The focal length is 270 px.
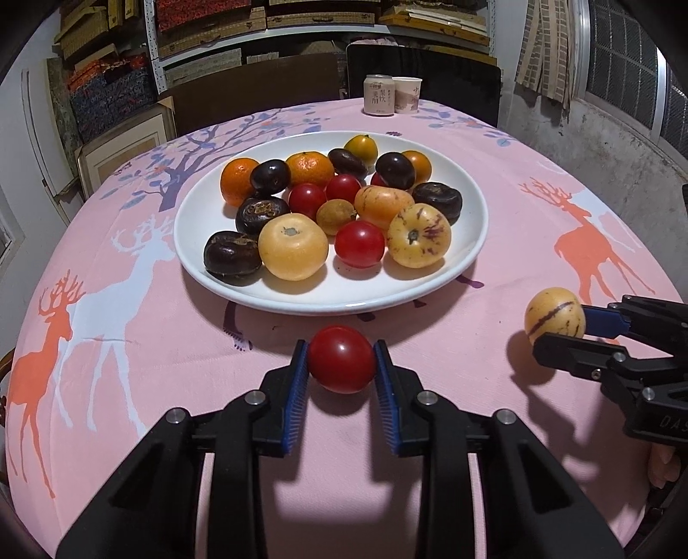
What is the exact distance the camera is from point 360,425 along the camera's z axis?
0.117m

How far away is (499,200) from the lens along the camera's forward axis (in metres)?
0.248

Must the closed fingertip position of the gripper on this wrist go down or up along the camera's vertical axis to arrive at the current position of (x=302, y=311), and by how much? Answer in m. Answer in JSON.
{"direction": "up", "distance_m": 0.022}

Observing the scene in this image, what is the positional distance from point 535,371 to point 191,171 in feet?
1.483

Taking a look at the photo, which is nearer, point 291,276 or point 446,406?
point 446,406

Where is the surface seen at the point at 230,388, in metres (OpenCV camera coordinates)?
(-0.061, 0.058, 0.129)

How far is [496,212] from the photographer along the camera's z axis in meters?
0.233

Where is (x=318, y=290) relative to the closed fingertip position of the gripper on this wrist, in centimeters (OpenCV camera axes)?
(-1.3, -3.1, 3.3)

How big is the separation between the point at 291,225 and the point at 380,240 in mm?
55

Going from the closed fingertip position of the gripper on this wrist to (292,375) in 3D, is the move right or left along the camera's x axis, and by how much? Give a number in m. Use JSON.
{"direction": "left", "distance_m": 0.018}

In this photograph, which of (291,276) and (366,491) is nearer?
(366,491)

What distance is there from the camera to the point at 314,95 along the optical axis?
106.7 cm

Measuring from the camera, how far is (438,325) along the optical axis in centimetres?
15.3

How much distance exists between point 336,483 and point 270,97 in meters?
1.394

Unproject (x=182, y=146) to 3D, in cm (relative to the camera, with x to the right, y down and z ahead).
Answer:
(-32.9, -28.4, 42.5)

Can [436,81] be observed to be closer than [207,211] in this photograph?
No

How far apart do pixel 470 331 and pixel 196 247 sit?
19.6 centimetres

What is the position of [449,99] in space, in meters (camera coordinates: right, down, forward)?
(0.621, -1.042, 1.135)

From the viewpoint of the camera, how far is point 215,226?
0.209 metres

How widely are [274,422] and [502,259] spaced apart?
0.203 metres

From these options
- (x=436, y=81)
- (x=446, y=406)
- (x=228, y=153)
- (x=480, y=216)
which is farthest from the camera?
(x=436, y=81)

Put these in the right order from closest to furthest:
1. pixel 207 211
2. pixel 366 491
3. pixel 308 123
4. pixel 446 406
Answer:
pixel 446 406, pixel 366 491, pixel 207 211, pixel 308 123

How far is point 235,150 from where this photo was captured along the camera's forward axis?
0.363 metres

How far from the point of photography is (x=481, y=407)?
117 mm

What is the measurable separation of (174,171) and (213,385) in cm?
36.6

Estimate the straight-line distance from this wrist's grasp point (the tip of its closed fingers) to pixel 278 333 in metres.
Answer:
0.043

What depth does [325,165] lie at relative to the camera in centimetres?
21.2
